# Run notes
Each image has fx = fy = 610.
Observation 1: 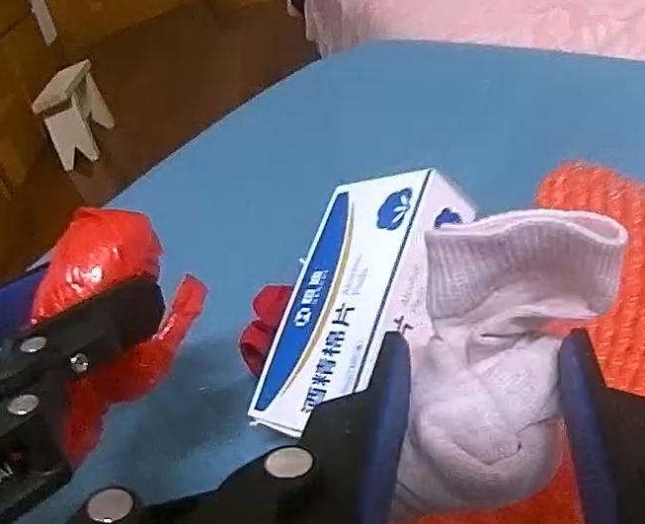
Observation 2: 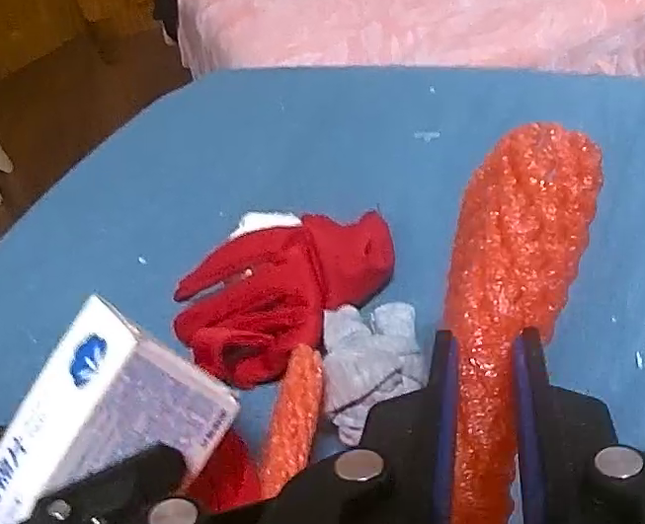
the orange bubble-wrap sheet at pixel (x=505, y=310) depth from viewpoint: 13 centimeters
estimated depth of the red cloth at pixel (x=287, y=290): 31 centimeters
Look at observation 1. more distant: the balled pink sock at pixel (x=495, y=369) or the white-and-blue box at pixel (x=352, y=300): the white-and-blue box
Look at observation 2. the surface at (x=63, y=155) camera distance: 210 centimeters
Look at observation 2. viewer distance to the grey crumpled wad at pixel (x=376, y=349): 26 centimeters
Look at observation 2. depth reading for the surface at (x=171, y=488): 19 centimeters
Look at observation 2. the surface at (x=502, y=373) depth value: 12 centimeters
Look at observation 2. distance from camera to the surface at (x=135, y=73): 251 centimeters
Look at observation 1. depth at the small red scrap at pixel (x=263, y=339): 25 centimeters
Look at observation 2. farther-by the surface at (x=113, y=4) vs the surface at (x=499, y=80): 254 centimeters
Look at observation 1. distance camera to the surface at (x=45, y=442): 11 centimeters
